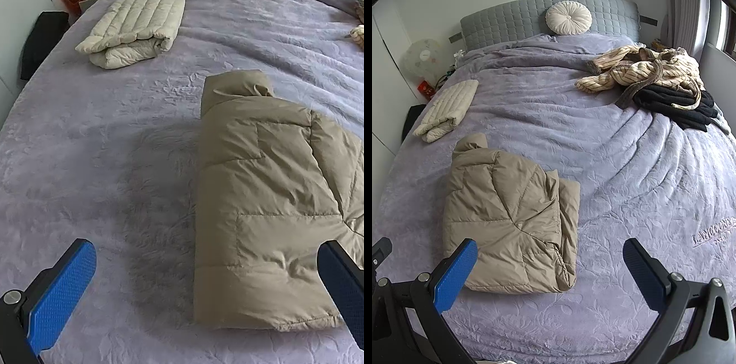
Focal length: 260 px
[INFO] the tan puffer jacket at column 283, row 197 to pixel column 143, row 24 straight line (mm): 567
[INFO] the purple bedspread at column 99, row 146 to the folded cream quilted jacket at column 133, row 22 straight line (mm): 377
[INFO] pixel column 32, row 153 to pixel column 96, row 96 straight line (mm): 197
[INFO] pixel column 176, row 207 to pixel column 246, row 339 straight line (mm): 232
